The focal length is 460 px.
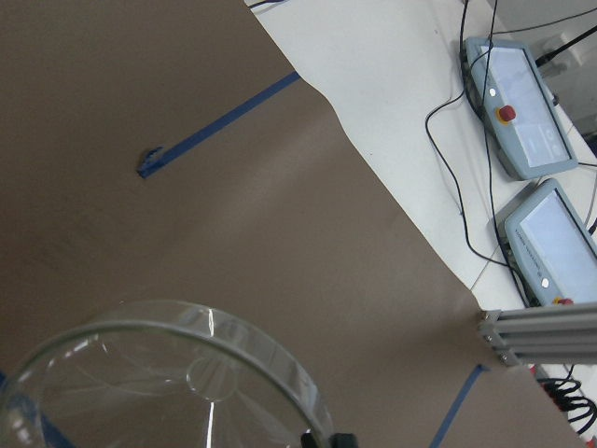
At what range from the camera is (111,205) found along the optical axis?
364 millimetres

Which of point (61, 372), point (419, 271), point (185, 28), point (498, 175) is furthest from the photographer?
point (498, 175)

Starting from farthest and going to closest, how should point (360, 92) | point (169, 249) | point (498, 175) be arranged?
point (498, 175) → point (360, 92) → point (169, 249)

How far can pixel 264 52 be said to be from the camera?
51.0 cm

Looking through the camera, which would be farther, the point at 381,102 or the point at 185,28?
the point at 381,102

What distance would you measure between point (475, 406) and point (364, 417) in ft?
0.514

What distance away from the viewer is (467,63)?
876 millimetres

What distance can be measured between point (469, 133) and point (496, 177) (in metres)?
0.097

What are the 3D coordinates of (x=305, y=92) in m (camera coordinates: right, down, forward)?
(-0.036, -0.152, 0.524)

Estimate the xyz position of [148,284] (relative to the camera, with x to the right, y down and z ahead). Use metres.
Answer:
(-0.145, 0.045, 0.350)

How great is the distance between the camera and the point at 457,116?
0.827m

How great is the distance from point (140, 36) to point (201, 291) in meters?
0.250

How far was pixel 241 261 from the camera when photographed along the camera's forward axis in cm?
41.0

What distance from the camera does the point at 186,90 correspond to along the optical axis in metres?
0.437

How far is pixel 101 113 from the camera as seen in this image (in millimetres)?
386

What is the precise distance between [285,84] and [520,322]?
0.386 meters

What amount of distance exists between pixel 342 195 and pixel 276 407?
32.7cm

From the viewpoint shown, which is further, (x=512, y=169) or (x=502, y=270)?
(x=512, y=169)

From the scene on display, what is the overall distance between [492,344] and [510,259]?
9.85 inches

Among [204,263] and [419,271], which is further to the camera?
[419,271]

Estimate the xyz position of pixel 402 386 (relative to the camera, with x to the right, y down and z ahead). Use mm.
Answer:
(67, 166, 469)

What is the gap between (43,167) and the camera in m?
0.346

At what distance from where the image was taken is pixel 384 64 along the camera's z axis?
78.7 centimetres
